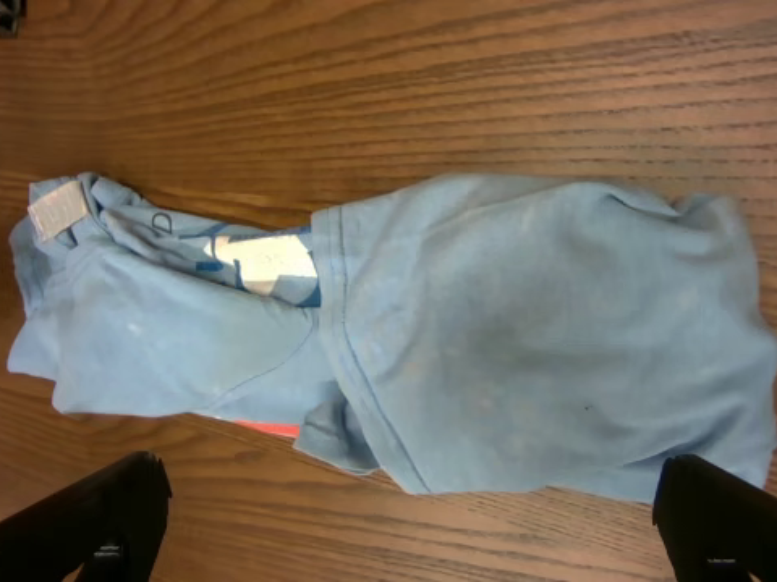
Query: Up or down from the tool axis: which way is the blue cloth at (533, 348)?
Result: Go down.
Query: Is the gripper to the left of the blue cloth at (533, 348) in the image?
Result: Yes.
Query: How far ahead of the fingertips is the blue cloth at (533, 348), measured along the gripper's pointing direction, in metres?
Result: About 0.137 m, forward only.
